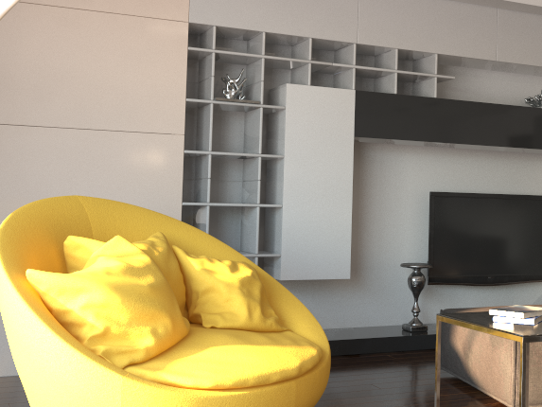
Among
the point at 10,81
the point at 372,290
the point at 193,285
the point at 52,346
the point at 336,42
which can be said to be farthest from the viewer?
the point at 372,290

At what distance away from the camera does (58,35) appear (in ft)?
16.6

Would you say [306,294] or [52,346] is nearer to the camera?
[52,346]

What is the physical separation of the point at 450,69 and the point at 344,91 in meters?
1.16

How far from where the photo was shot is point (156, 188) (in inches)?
206

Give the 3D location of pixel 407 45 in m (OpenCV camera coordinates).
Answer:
(0.95, -1.11, 5.76)

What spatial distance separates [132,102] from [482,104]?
2.48 metres

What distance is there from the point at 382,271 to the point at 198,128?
67.0 inches

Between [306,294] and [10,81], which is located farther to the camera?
[306,294]

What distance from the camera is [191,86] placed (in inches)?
223

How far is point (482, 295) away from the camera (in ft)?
21.0

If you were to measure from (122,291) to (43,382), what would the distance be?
1.30 ft

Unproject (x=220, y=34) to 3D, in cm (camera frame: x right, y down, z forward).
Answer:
(-32, -112, 561)

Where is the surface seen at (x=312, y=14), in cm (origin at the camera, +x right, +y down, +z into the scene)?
(27, -126, 554)

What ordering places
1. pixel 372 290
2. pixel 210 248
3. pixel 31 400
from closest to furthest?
pixel 31 400
pixel 210 248
pixel 372 290

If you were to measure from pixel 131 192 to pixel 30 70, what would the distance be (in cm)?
89

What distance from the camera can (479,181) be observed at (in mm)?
6389

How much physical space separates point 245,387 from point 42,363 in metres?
0.68

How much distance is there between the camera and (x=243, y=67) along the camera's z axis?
577 centimetres

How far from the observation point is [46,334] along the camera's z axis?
2877 mm

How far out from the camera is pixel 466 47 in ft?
19.4

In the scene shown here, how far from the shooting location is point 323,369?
3.53 m

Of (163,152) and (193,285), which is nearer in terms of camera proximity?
(193,285)
